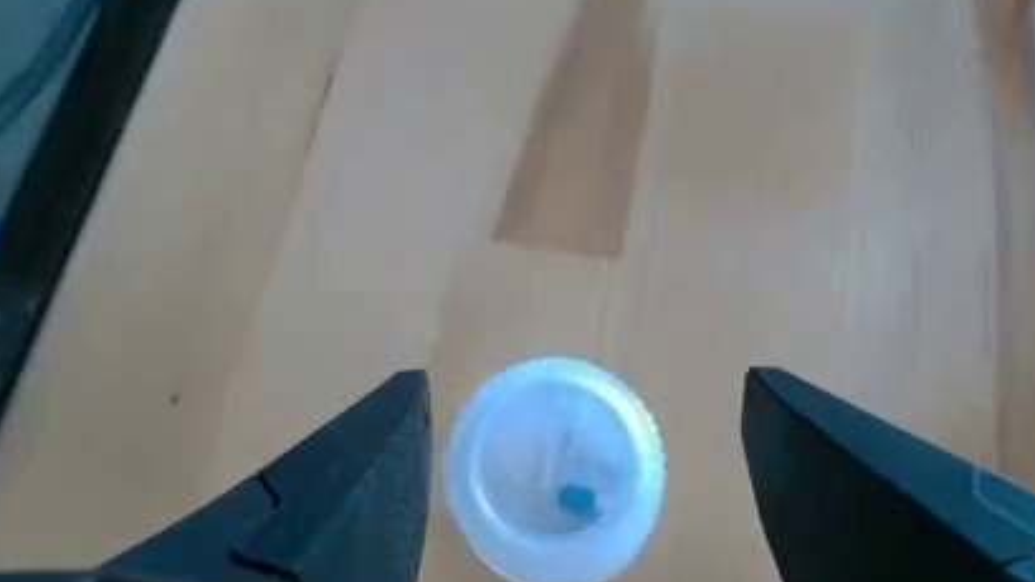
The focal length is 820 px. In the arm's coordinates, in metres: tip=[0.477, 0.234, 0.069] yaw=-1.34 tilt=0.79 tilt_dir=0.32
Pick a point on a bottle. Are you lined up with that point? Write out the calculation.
Bottle: pixel (557, 474)
Going straight down, the gripper lands at: (604, 484)
Error right in the image ≈ -0.009 m
Error up in the image ≈ 0.002 m
Image right, in the arm's axes = (cos(yaw), sin(yaw)) = (cos(-1.34), sin(-1.34)) = (0.229, -0.973)
Image up, in the arm's axes = (-sin(yaw), cos(yaw)) = (0.973, 0.229)
Move = error right × image right + error up × image up = -0.009 × (0.229, -0.973) + 0.002 × (0.973, 0.229) = (0.000, 0.009) m
Goal = tip + move = (0.477, 0.234) + (0.000, 0.009) = (0.477, 0.243) m
Length of the move = √(0.000² + 0.009²) = 0.009 m
Lined up (within 0.02 m)? 0.009 < 0.02, so yes
